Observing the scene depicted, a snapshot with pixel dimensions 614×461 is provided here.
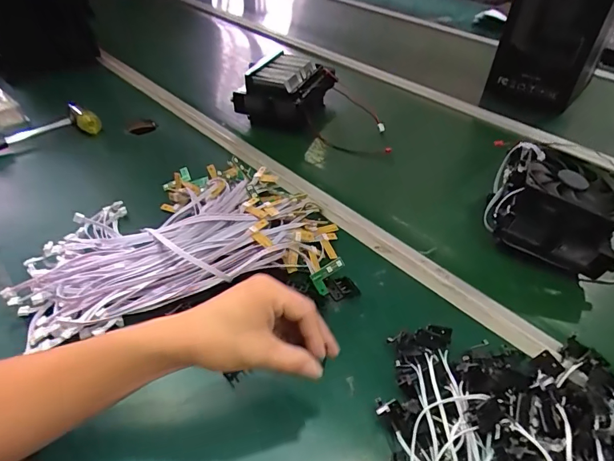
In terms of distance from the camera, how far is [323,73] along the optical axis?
84.7 centimetres

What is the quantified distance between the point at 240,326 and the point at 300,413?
0.449 ft

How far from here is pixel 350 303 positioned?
0.480 metres

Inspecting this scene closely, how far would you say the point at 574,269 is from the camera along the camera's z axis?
534mm

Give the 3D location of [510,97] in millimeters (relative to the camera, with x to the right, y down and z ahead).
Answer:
(444, -291, 925)

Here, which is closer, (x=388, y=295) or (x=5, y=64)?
(x=388, y=295)

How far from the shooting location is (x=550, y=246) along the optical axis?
1.731 ft

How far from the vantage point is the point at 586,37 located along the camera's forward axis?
0.807m

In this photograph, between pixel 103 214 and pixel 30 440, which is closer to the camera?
pixel 30 440

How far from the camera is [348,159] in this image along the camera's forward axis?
0.714m

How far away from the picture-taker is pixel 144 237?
488 millimetres

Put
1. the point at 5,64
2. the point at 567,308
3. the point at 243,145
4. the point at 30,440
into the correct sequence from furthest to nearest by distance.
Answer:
the point at 5,64, the point at 243,145, the point at 567,308, the point at 30,440

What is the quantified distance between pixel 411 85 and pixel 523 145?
1.317 ft

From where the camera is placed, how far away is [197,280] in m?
0.462

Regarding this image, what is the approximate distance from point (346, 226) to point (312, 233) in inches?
2.45

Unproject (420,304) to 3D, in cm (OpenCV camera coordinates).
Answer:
(12.5, 8.2, 46.9)

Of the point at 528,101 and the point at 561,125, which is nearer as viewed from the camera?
the point at 528,101

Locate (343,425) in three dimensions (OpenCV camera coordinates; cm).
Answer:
(3.2, 17.3, 37.7)

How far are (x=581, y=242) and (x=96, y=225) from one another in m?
0.604

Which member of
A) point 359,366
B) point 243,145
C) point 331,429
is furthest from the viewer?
point 243,145

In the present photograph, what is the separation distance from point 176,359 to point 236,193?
283 mm

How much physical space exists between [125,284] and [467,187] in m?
0.637

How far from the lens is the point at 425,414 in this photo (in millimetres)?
355
